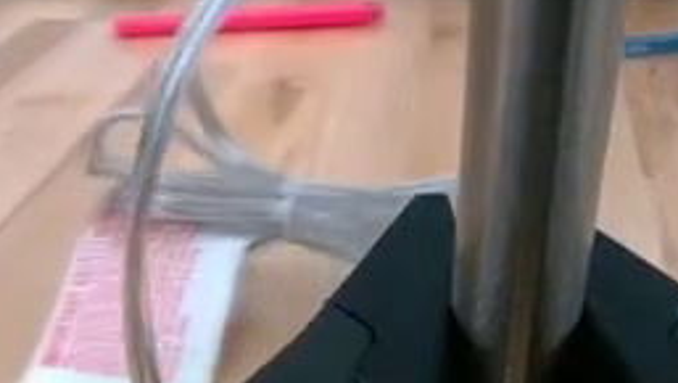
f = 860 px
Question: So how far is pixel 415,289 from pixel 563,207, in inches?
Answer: 0.7

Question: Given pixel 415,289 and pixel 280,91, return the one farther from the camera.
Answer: pixel 280,91

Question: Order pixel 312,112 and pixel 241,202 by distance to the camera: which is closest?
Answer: pixel 241,202

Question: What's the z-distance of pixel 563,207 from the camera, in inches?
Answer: 2.7

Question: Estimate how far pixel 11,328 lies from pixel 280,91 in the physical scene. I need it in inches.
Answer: 6.0

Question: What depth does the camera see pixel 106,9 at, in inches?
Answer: 17.0

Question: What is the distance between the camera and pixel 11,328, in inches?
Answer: 9.6

